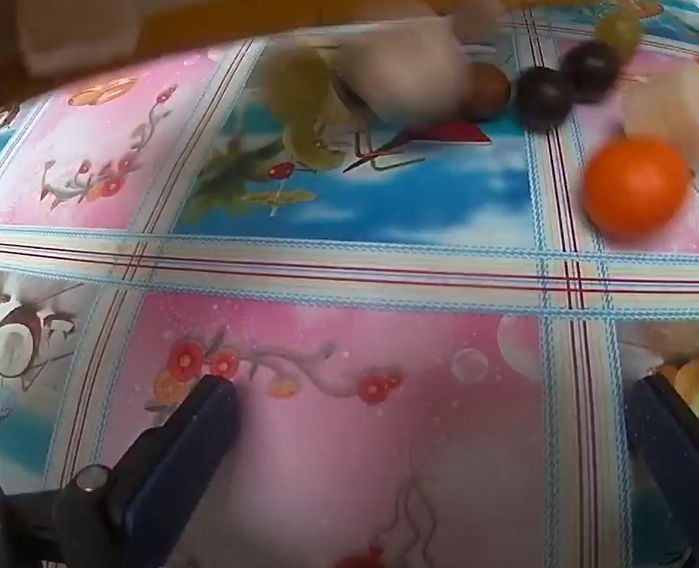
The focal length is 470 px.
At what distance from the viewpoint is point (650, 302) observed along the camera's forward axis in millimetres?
115

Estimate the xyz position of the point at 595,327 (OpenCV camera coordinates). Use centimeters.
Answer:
(6.7, 1.3, 11.4)

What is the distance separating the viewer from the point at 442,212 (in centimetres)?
14.2

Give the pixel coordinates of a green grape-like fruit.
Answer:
(618, 27)

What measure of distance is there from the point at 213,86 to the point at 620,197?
179mm

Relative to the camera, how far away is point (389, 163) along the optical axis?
0.156m

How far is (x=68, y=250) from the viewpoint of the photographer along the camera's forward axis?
160 millimetres

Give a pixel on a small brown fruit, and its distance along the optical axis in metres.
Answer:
(489,89), 0.150 metres

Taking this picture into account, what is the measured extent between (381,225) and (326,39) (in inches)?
4.77

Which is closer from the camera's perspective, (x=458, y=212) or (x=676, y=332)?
(x=676, y=332)

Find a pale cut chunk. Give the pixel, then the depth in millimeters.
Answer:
[675,118], 118 millimeters

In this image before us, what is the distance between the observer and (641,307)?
114 mm

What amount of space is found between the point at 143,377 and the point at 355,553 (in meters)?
0.077

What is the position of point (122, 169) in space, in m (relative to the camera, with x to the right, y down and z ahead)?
(-0.100, -0.046, 0.180)

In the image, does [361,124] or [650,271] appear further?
[361,124]

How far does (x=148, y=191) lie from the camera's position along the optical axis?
0.169m

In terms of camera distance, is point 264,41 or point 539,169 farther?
point 264,41

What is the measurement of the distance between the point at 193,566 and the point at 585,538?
0.096 metres

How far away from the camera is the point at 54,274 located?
0.155m

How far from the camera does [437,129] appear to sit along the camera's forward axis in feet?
0.533
